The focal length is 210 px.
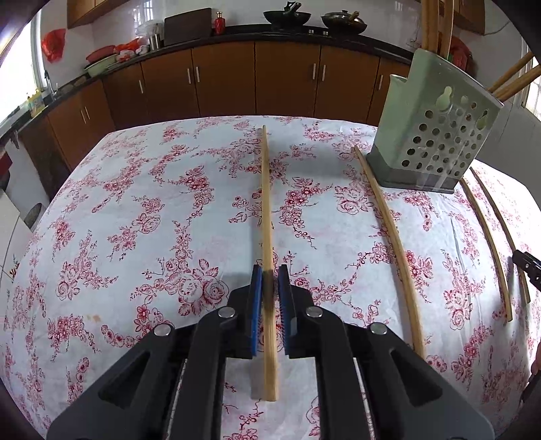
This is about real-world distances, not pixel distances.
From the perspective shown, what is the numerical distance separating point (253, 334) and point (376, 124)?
5.106ft

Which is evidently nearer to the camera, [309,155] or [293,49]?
[309,155]

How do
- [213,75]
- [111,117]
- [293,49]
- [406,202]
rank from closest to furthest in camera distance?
[406,202] < [293,49] < [213,75] < [111,117]

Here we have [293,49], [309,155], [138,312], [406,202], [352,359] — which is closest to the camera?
[352,359]

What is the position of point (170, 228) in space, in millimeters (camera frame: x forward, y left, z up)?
(152, 78, -7)

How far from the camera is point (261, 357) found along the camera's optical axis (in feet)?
0.321

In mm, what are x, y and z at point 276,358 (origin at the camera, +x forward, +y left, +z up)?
(97, -4, -77)

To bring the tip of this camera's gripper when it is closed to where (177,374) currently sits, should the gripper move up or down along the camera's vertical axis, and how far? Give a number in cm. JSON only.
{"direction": "down", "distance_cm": 2.2}

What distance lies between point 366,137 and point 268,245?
0.206 m

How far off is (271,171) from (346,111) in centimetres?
129.0

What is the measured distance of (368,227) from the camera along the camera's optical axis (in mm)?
155

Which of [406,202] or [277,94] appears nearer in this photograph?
[406,202]

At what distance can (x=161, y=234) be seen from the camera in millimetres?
148

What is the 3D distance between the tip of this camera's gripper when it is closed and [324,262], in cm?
3.8

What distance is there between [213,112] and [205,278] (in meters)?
1.365

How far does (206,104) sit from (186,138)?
1.177 m

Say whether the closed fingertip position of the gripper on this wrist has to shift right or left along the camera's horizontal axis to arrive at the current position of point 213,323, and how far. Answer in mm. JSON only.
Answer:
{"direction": "left", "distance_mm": 21}

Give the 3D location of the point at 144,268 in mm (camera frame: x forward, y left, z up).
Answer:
(128, 91, -35)

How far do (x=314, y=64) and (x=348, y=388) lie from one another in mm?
1340

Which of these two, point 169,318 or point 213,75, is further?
point 213,75

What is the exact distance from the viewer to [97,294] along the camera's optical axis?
109 millimetres

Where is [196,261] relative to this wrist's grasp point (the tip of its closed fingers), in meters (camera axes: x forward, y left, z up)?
(0.004, 0.050, 0.007)

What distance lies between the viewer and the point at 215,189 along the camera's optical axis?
0.180 meters

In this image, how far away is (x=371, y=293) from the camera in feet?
0.396

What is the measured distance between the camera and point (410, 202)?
177 mm

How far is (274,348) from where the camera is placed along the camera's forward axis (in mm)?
101

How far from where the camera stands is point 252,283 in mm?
103
